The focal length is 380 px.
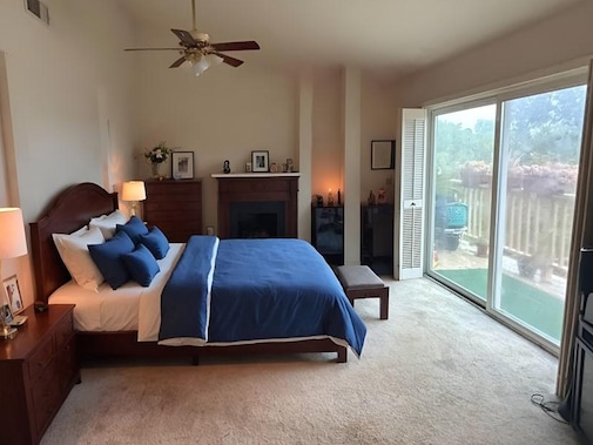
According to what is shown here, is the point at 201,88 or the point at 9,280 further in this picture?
the point at 201,88

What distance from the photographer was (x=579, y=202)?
244 centimetres

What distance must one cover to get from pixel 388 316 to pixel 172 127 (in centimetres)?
390

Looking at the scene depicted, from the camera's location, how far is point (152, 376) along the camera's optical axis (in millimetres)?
2719

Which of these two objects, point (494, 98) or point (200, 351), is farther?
point (494, 98)

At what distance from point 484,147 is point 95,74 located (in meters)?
4.10

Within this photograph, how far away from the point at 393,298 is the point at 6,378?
3604 millimetres

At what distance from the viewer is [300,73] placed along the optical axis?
541 cm

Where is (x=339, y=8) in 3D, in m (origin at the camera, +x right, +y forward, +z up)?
(0.41, 3.57, 2.05)

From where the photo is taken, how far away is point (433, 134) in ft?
16.2

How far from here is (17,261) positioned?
2.42 metres

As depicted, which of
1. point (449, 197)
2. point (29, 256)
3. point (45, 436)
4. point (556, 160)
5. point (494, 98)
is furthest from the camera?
point (449, 197)

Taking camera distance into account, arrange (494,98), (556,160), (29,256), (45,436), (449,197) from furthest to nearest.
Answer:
(449,197), (494,98), (556,160), (29,256), (45,436)

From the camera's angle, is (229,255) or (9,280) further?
(229,255)

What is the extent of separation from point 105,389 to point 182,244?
1.95m

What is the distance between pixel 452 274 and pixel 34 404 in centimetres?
438

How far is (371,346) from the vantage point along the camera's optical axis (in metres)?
3.24

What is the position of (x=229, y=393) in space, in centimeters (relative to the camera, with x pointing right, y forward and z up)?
(-46, 255, -116)

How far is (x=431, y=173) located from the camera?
5.05 meters

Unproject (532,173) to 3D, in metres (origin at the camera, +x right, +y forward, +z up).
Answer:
(2.02, 3.40, 0.43)

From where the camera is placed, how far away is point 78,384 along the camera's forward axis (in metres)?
2.57

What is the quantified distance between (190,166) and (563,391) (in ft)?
15.5

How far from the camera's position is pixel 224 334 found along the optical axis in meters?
2.76
